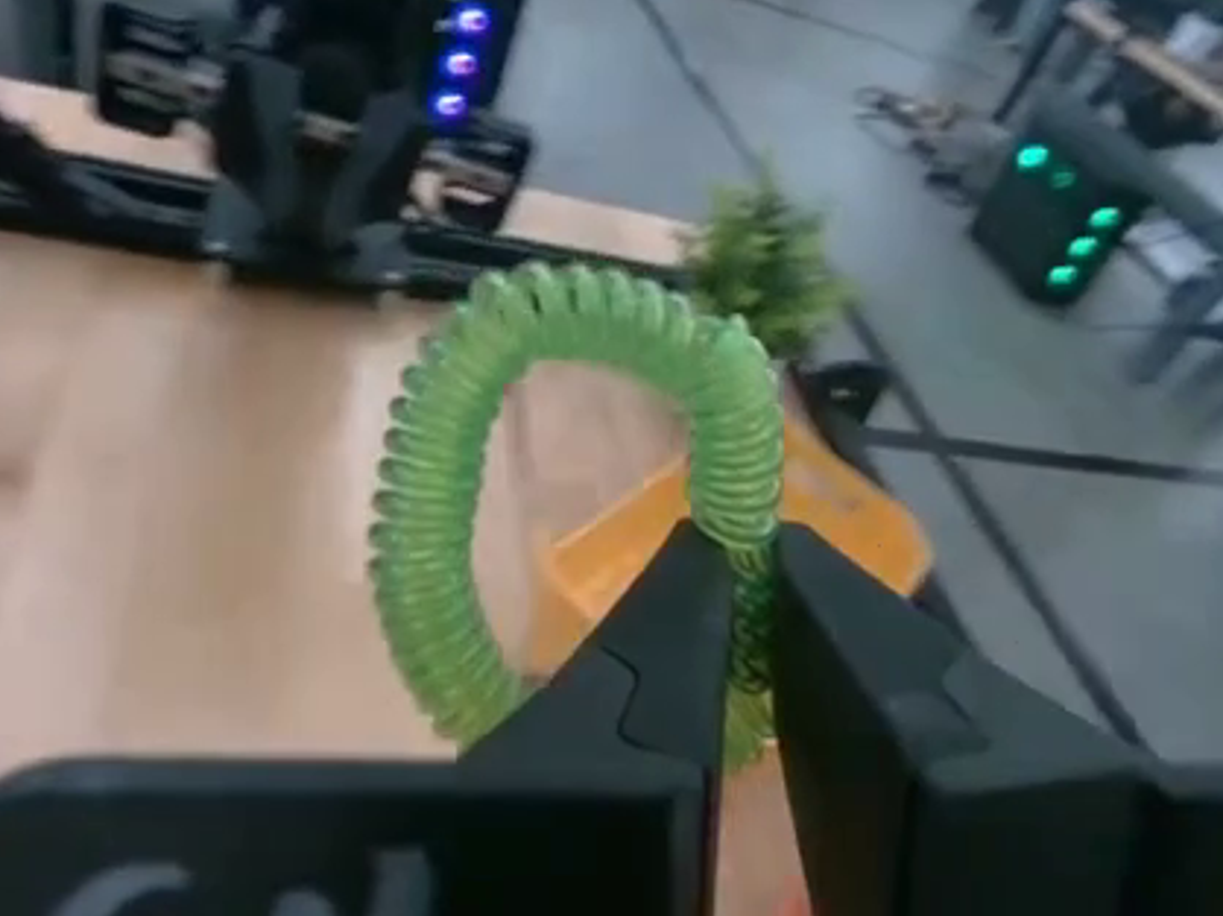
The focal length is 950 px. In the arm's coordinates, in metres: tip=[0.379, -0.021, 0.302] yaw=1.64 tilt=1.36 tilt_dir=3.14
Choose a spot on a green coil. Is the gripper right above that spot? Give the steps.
Green coil: pixel (580, 314)
Going straight down, the gripper lands at: (735, 583)
Gap right in the image ≈ -0.026 m
Gap up in the image ≈ 0.015 m
Image right, in the arm's axes = (cos(yaw), sin(yaw)) = (cos(1.64), sin(1.64)) = (-0.069, 0.998)
Image up, in the arm's axes = (-sin(yaw), cos(yaw)) = (-0.998, -0.069)
Move = gap right · image right + gap up · image up = -0.026 · (-0.069, 0.998) + 0.015 · (-0.998, -0.069) = (-0.013, -0.027) m
Goal = tip + move = (0.379, -0.021) + (-0.013, -0.027) = (0.366, -0.048) m
Distance to move = √((-0.013)² + (-0.027)²) = 0.030 m
Lined up (within 0.02 m)? 0.030 ≥ 0.02, so no
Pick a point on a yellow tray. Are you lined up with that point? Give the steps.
Yellow tray: pixel (835, 501)
Going straight down, the gripper lands at: (735, 583)
Gap right in the image ≈ 0.179 m
Gap up in the image ≈ 0.345 m
Image right, in the arm's axes = (cos(yaw), sin(yaw)) = (cos(1.64), sin(1.64)) = (-0.069, 0.998)
Image up, in the arm's axes = (-sin(yaw), cos(yaw)) = (-0.998, -0.069)
Move = gap right · image right + gap up · image up = 0.179 · (-0.069, 0.998) + 0.345 · (-0.998, -0.069) = (-0.357, 0.155) m
Goal = tip + move = (0.379, -0.021) + (-0.357, 0.155) = (0.022, 0.134) m
Distance to move = √((-0.357)² + 0.155²) = 0.389 m
Lined up (within 0.02 m)? 0.389 ≥ 0.02, so no
